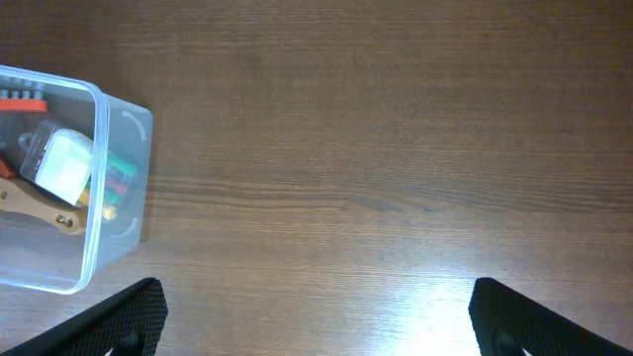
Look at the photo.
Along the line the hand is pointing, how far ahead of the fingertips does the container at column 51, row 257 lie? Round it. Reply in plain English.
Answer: The forward offset of the container at column 51, row 257 from the gripper's fingertips along the gripper's axis is 23 cm.
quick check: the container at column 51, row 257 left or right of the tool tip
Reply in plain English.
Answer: For alignment with the container at column 51, row 257, the direction of travel is left.
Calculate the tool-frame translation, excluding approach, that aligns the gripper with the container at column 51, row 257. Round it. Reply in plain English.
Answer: In the gripper's own frame, pointing the fingers straight at the container at column 51, row 257 calls for a shift of 32 cm left and 18 cm down.
